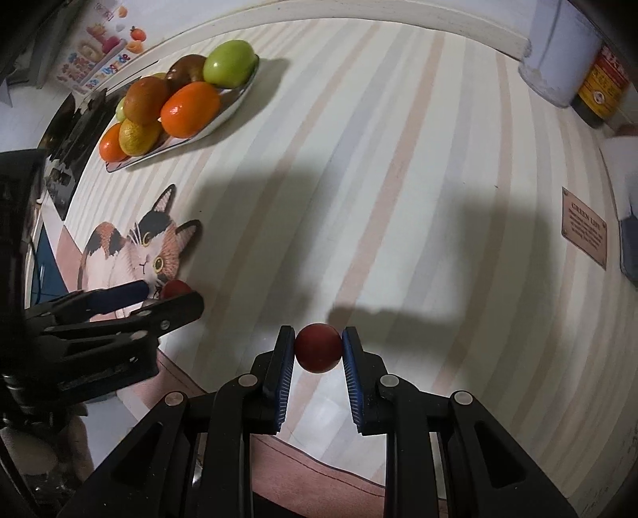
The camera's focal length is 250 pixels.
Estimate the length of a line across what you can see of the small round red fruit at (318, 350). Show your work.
True size: about 2.6 cm
Endpoints: (318, 322), (318, 373)
Apparent size = 373 - 322 = 51 px
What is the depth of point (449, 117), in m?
0.158
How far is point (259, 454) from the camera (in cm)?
15.5
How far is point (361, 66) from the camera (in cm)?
18.7
